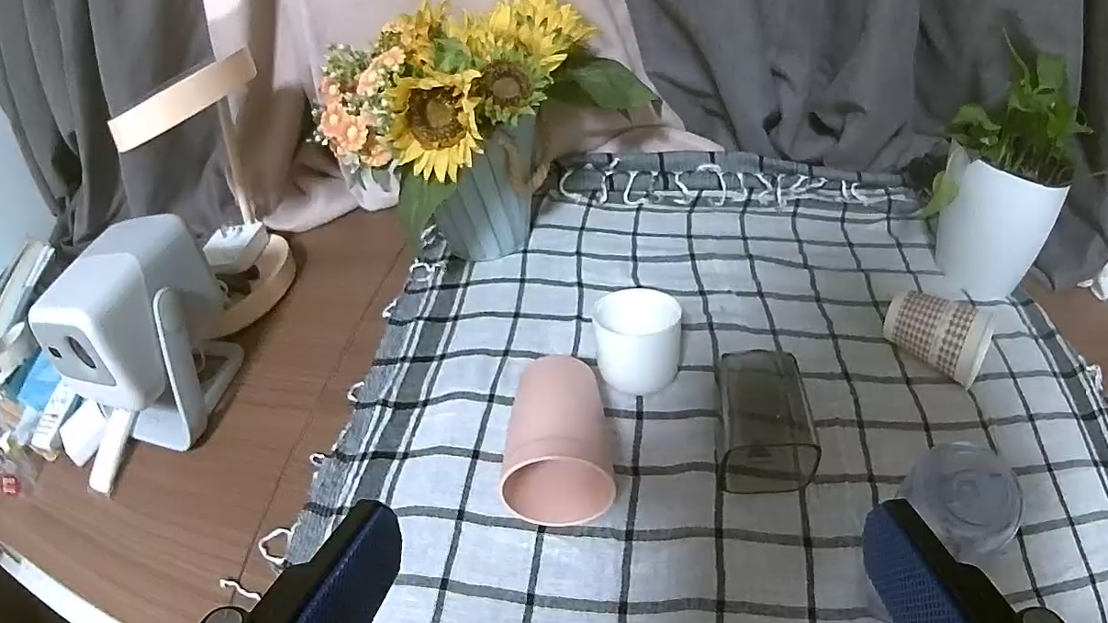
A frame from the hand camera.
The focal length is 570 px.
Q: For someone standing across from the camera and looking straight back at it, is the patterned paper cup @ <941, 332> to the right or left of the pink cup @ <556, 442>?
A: left
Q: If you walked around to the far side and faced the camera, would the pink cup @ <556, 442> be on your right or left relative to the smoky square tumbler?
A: right
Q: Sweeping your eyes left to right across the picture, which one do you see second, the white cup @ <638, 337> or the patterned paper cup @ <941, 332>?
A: the patterned paper cup
